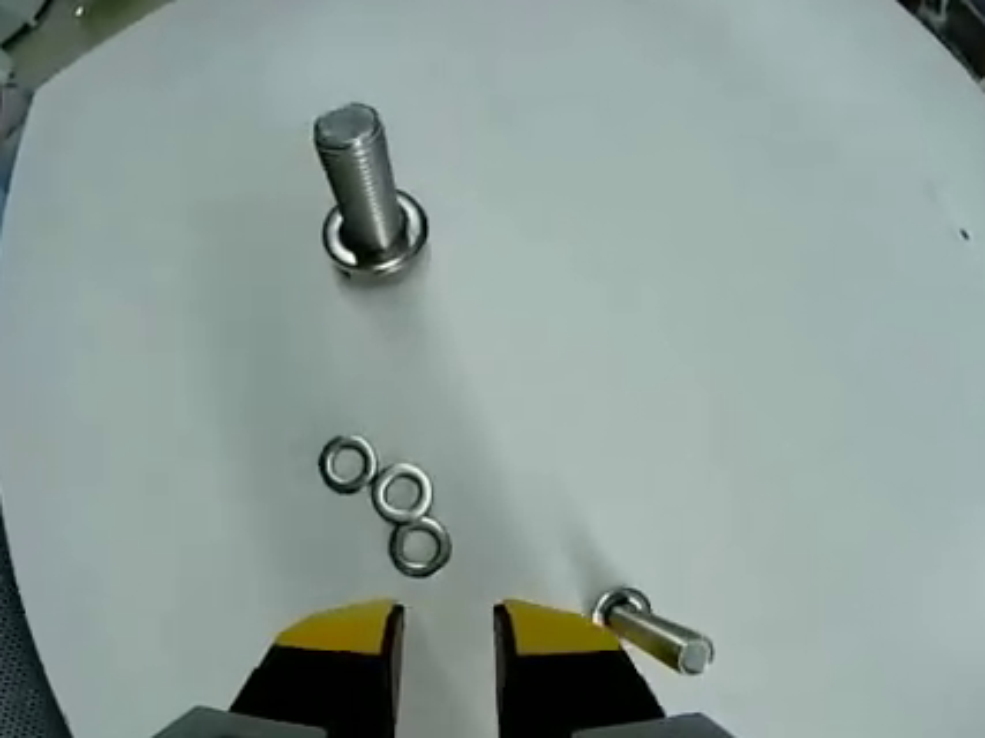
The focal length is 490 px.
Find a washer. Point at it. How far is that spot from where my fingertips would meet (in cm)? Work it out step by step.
Where the fingertips would meet: pixel (474, 587), depth ≈ 12.8 cm
Washer: pixel (347, 485), depth ≈ 15.2 cm
Ahead = object depth − fingertip depth = 15.2 − 12.8 = 2.4 cm
Right of the fingertips ≈ -3.9 cm
Down from the fingertips ≈ -2.4 cm
Total distance = √(ahead² + right² + down²) = √(2.4² + (-3.9)² + (-2.4)²) = 5.2 cm
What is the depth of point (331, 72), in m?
0.215
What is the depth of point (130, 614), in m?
0.143
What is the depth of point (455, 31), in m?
0.221
